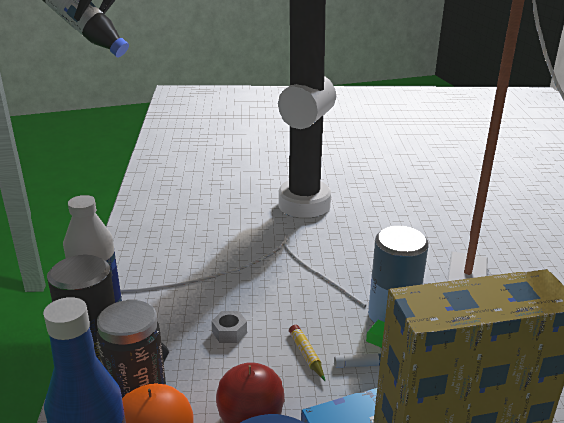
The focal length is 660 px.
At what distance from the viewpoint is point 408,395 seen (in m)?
0.544

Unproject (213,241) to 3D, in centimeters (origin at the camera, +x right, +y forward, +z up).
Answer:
(-10.6, 102.1, -4.6)

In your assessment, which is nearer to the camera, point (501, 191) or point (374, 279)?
point (374, 279)

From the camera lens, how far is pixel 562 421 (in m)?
0.704

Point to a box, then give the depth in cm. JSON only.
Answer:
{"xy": [472, 372], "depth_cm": 54.6}

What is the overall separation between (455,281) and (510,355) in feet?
0.253

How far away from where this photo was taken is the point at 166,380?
76.2 centimetres

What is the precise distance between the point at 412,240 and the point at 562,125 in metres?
0.844

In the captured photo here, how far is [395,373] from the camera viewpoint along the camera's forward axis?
565mm

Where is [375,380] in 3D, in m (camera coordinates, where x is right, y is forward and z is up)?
(0.109, 0.761, -0.197)

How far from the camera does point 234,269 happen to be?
94.9 cm

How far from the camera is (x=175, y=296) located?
2.952 ft

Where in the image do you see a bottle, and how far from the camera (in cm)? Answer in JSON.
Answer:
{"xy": [83, 396], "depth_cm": 52.3}

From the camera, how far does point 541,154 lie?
4.319ft

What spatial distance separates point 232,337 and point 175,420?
189mm

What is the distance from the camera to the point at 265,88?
1.639 meters

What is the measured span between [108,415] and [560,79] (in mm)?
1479

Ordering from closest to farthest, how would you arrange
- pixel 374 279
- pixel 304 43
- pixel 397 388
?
pixel 397 388 → pixel 374 279 → pixel 304 43

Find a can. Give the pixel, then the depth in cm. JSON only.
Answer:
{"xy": [396, 265], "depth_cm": 78.5}

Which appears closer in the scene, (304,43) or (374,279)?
(374,279)
